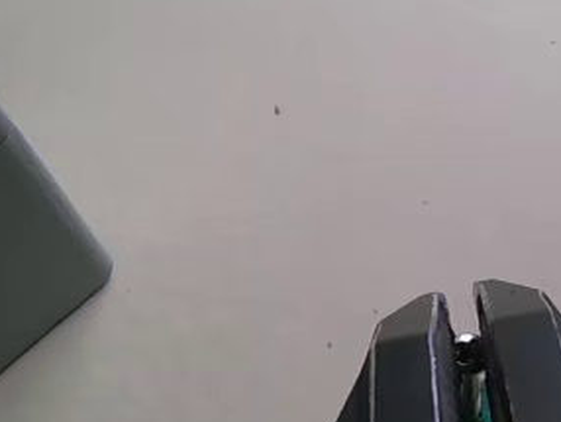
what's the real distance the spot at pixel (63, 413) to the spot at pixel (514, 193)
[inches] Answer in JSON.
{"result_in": 3.7}
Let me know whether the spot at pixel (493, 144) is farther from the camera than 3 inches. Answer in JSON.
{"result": true}
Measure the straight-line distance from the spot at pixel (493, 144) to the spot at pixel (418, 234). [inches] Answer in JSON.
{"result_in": 1.1}
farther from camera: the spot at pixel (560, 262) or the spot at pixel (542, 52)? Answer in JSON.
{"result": "spot at pixel (542, 52)"}
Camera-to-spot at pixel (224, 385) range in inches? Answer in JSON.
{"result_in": 5.3}
